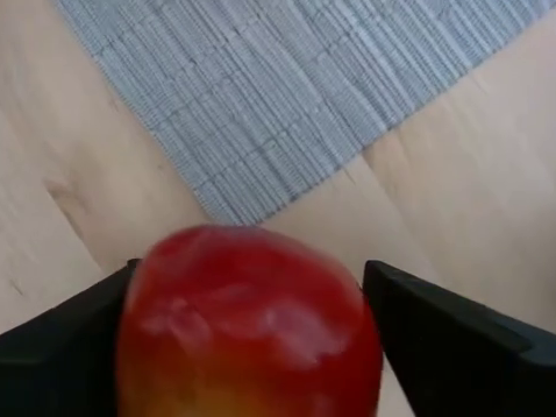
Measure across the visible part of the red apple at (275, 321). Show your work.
Real size ~ 5.1 cm
Edges: (121, 321), (372, 321)
Size in the image = 372 - 121 = 251 px
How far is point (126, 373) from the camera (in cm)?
7.1
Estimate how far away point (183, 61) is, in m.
0.12
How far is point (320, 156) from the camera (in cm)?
11.8
